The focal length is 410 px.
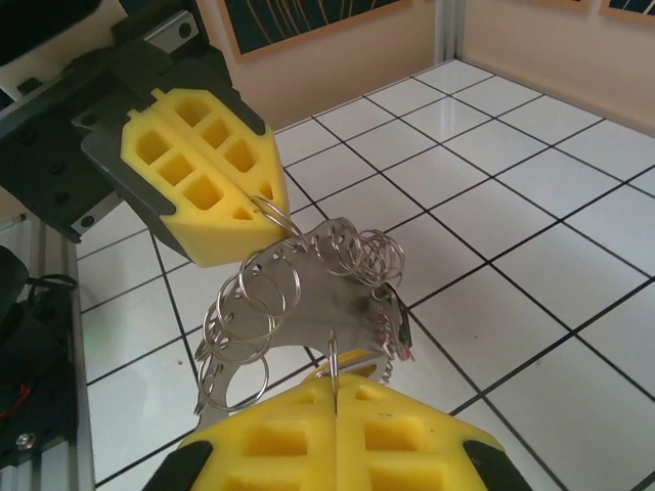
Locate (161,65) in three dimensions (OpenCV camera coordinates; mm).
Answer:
(-59, -65, 142)

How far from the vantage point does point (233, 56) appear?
0.62m

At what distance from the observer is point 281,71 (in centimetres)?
66.6

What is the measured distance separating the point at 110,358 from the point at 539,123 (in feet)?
2.00

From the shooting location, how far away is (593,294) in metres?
0.36

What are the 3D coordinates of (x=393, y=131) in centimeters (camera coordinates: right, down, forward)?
(10.0, -17.8, 60.7)

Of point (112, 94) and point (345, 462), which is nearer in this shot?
point (345, 462)

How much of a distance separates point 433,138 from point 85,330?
501 mm

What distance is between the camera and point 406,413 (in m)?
0.07

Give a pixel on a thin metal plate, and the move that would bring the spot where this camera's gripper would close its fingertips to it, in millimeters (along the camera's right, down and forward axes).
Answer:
(328,298), offset (-2, -17, 52)

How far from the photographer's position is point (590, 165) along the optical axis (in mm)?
484

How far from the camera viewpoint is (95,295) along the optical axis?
0.47 m

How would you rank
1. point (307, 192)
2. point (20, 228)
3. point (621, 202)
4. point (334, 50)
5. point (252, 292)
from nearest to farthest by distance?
point (252, 292)
point (621, 202)
point (307, 192)
point (20, 228)
point (334, 50)

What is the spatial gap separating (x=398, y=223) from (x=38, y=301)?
42.4cm

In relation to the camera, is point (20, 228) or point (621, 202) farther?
point (20, 228)

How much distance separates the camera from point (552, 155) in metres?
0.51

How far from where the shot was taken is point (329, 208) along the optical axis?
0.51 meters

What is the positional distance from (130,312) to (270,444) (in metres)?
0.42
